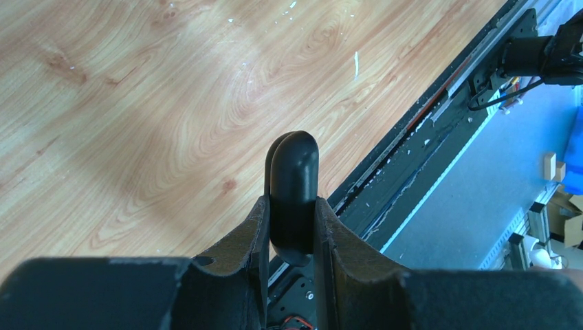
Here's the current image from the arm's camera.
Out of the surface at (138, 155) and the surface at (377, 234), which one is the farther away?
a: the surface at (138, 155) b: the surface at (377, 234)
b: the surface at (377, 234)
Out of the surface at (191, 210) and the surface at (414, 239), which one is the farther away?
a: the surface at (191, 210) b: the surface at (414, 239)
b: the surface at (414, 239)
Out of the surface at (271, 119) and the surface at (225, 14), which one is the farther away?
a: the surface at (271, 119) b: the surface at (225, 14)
a: the surface at (271, 119)
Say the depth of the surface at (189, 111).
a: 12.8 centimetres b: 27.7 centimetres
b: 27.7 centimetres
